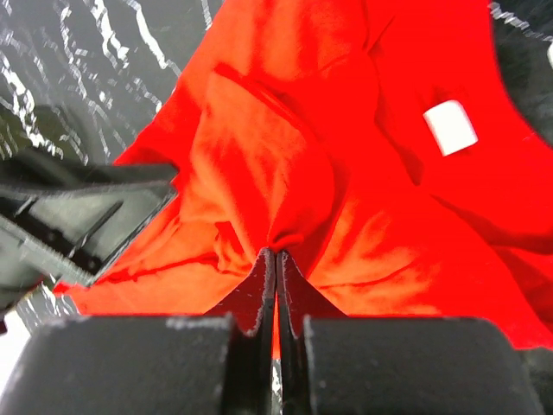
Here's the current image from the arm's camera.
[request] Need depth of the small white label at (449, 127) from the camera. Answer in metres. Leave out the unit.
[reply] 0.172
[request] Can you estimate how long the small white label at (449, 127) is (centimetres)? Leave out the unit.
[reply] 2.6
